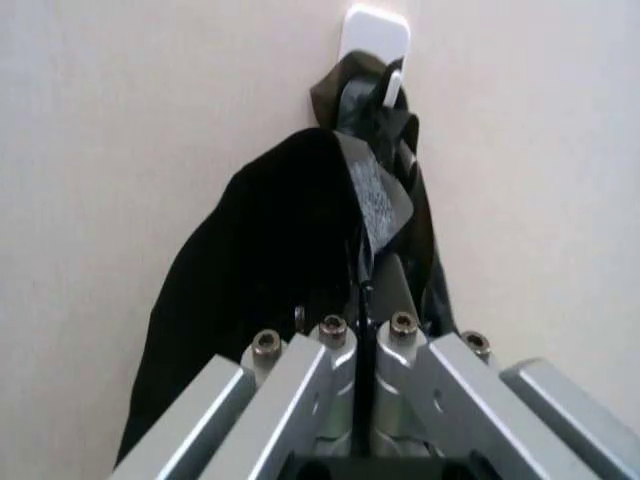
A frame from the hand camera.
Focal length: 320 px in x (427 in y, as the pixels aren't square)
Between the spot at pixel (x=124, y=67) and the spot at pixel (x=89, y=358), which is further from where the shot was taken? The spot at pixel (x=89, y=358).
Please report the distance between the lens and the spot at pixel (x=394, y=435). Around 3.8 inches.
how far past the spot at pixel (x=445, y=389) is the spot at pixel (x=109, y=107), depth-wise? Around 4.3 inches.
